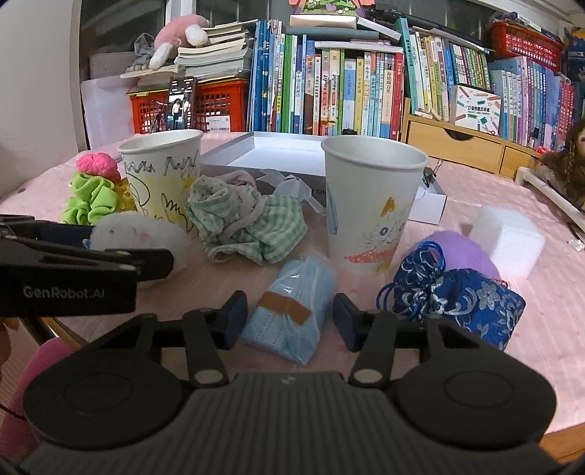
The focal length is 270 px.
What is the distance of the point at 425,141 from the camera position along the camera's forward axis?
1.717 feet

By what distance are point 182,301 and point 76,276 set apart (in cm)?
9.9

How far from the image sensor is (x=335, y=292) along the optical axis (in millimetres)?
183

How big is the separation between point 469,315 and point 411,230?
14.7 cm

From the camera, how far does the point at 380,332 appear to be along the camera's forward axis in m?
0.077

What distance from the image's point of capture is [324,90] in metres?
0.579

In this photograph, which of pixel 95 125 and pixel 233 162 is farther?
pixel 95 125

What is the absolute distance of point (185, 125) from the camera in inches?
22.92

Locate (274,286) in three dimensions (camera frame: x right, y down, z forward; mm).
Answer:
(-10, 33, 169)

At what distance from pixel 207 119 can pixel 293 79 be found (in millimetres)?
237

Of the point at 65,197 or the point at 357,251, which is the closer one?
the point at 357,251

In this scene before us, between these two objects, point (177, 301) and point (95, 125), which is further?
point (95, 125)

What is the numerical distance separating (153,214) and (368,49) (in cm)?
56.7

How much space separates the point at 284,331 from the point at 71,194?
1.363 feet

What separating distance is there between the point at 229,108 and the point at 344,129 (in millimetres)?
286

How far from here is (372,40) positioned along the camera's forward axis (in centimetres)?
48.7

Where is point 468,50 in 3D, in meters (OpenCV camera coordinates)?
(0.432, -0.442, 0.439)

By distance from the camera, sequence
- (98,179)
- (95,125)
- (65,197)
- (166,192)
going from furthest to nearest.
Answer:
1. (95,125)
2. (65,197)
3. (98,179)
4. (166,192)

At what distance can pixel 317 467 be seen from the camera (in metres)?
0.032

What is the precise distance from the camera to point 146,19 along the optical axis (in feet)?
1.967

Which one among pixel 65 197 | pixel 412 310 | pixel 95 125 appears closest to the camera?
pixel 412 310

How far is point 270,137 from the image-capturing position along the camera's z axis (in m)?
0.494

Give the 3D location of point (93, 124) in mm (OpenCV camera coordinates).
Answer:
(-536, -298, 558)
